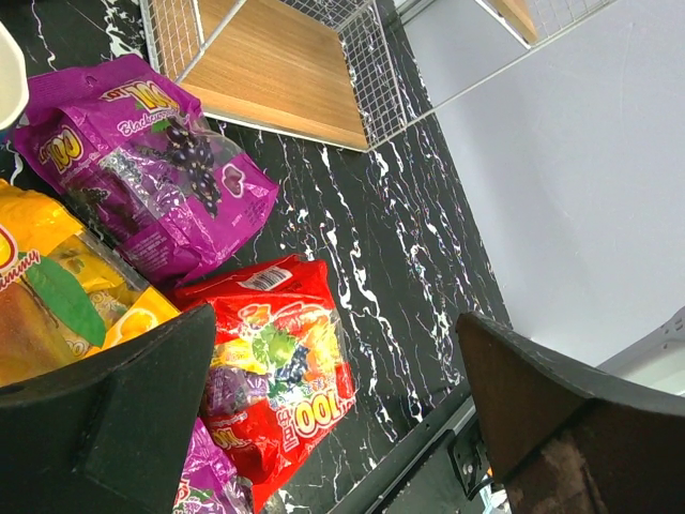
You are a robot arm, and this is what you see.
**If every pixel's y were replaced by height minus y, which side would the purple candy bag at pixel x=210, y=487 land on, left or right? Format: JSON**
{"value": "left"}

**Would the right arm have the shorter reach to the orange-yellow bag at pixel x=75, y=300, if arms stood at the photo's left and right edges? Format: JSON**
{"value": "no"}

